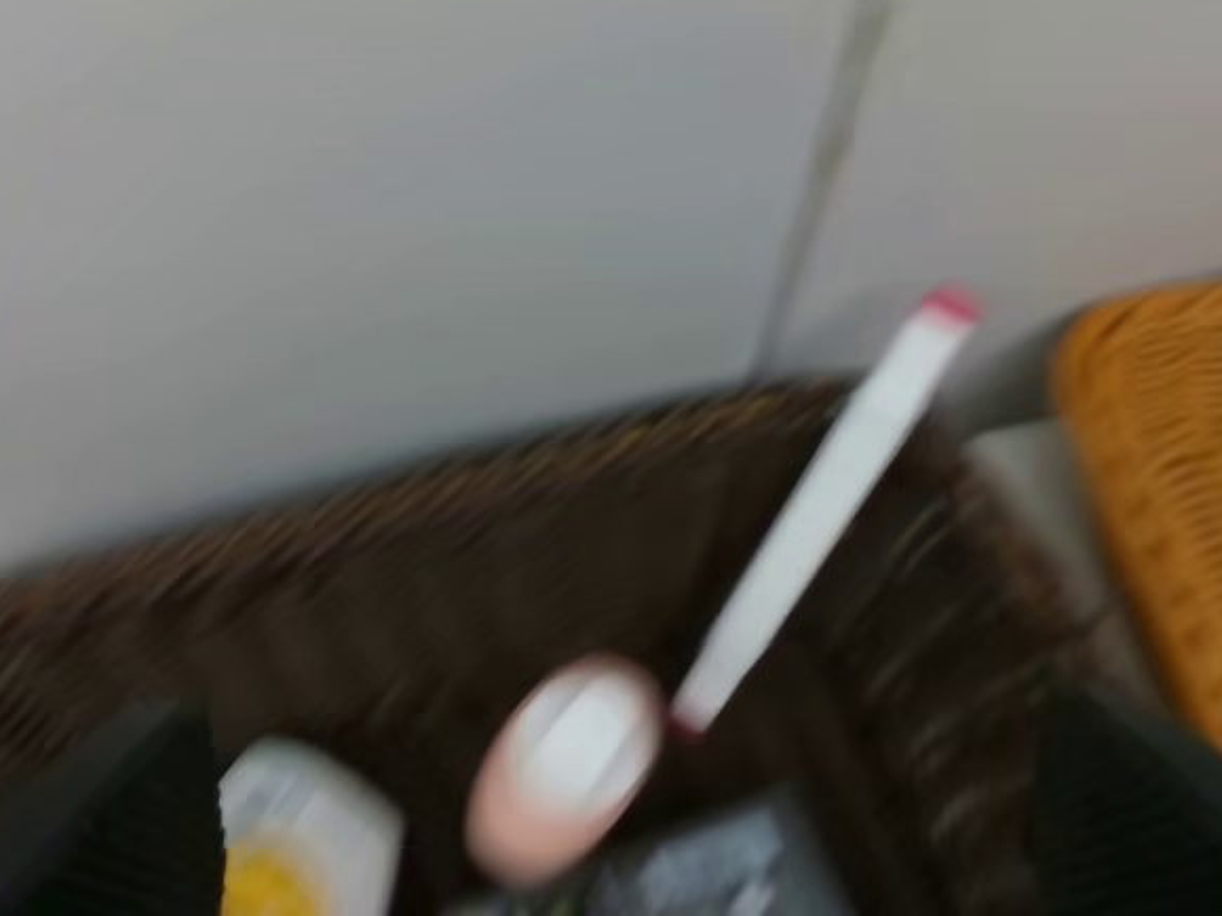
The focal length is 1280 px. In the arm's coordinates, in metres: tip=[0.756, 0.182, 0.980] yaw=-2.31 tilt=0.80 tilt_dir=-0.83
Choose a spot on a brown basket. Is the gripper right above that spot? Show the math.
Brown basket: pixel (376, 621)
Going straight down, the gripper lands at: (526, 866)
Error right in the image ≈ -0.044 m
Error up in the image ≈ 0.066 m
Image right, in the arm's axes = (cos(yaw), sin(yaw)) = (cos(-2.31), sin(-2.31)) = (-0.674, -0.739)
Image up, in the arm's axes = (-sin(yaw), cos(yaw)) = (0.739, -0.674)
Move = error right × image right + error up × image up = -0.044 × (-0.674, -0.739) + 0.066 × (0.739, -0.674) = (0.078, -0.012) m
Goal = tip + move = (0.756, 0.182) + (0.078, -0.012) = (0.834, 0.170) m
Length of the move = √(0.078² + (-0.012)²) = 0.079 m
Lined up (within 0.02 m)? 0.079 ≥ 0.02, so no
